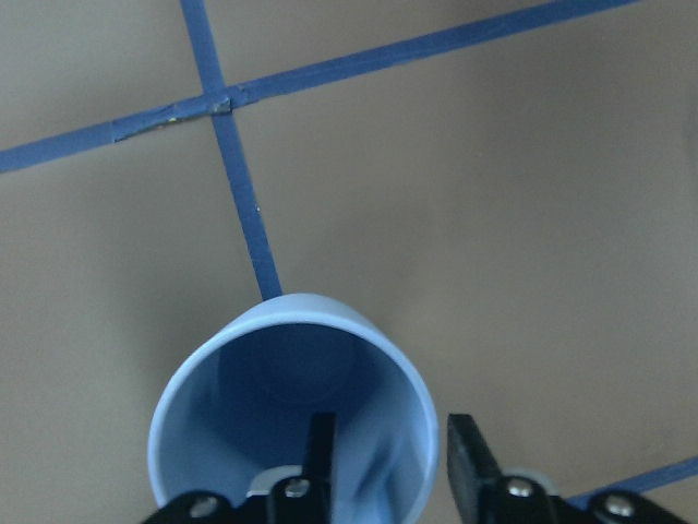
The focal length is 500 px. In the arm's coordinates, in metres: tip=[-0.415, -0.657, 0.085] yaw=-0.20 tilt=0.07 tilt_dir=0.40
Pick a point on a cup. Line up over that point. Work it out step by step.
Cup: at (286, 419)
Where the gripper would land: (387, 433)
Error right in the picture ≈ -0.038 m
Error up in the picture ≈ -0.016 m, ignoring height (the point only appears above the landing spot because of the viewpoint)
Picture right, in the arm's axes = (cos(yaw), sin(yaw)) = (cos(-0.20), sin(-0.20)) = (0.980, -0.199)
Picture up, in the arm's axes = (-sin(yaw), cos(yaw)) = (0.199, 0.980)
Move = error right * picture right + error up * picture up = -0.038 * (0.980, -0.199) + (-0.016) * (0.199, 0.980) = (-0.040, -0.008) m
New position = tip + move = (-0.415, -0.657) + (-0.040, -0.008) = (-0.455, -0.665) m
Distance to move = sqrt((-0.040)^2 + (-0.008)^2) = 0.041 m
Lined up before moving (within 0.02 m)? 0.041 >= 0.02, so no
